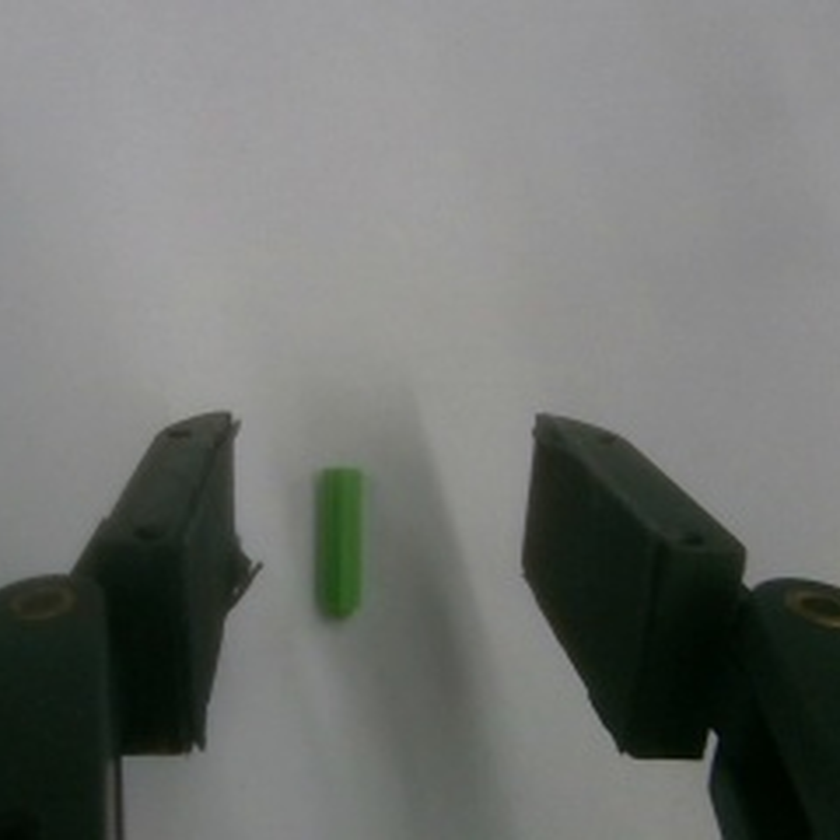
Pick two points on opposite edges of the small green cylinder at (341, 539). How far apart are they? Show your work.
True size ≈ 2.5 cm
Edges: (341, 470), (341, 614)
Apparent size = 614 - 470 = 144 px
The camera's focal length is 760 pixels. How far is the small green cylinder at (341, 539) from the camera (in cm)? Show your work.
Depth = focal length * true size / apparent size = 760 * 2.5 / 144 = 13.2 cm
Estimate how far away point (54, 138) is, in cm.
14.3
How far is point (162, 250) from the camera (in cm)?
14.1
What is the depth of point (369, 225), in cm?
14.2
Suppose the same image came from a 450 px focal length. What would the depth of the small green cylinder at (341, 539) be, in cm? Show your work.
Depth = focal length * true size / apparent size = 450 * 2.5 / 144 = 7.8 cm
